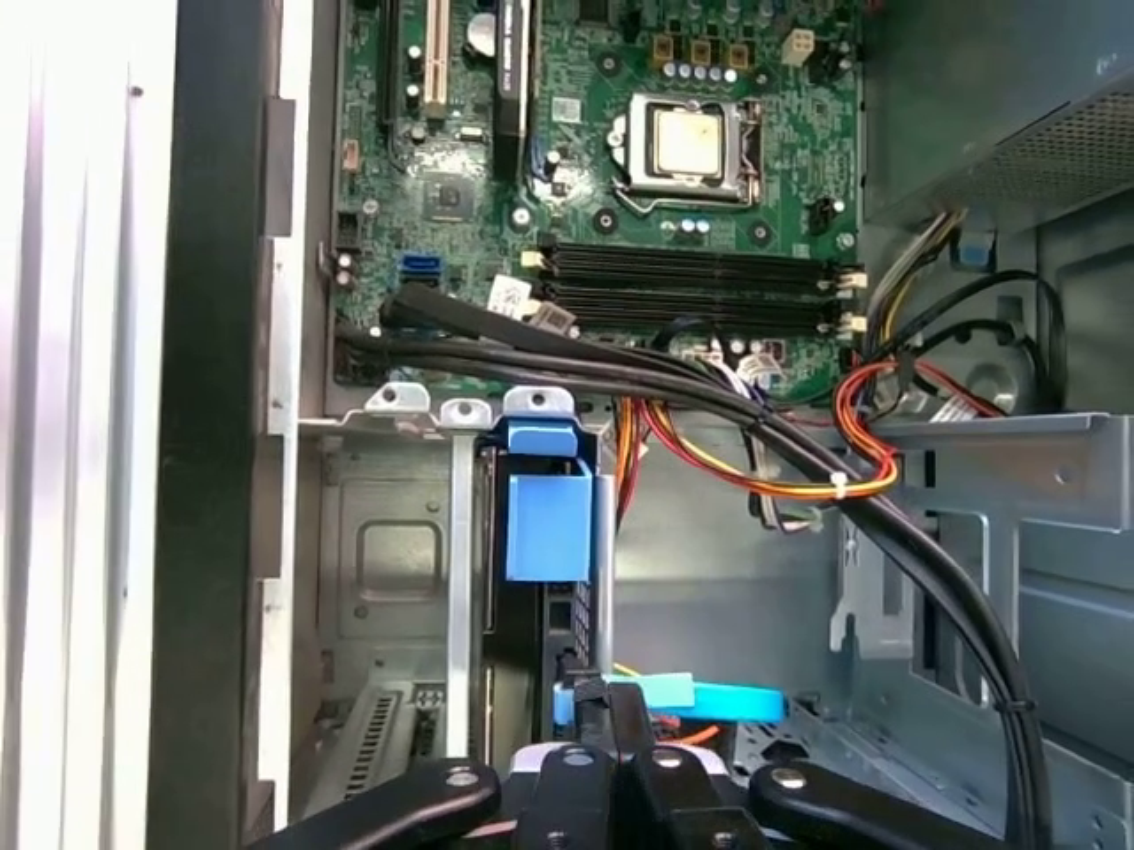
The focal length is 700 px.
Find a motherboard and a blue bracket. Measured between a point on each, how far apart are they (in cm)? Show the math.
Motherboard: at (605, 169), depth ≈ 32.1 cm
Blue bracket: at (550, 505), depth ≈ 17.3 cm
Offset in the image plane ≈ 14.1 cm
Depth offset = 32.1 - 17.3 = 14.8 cm
Straight-line distance = √(offset in the image plane² + depth offset²) = √(14.1² + 14.8²) = 20.4 cm
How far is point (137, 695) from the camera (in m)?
0.300
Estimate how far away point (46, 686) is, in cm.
29.6
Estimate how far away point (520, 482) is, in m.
0.172
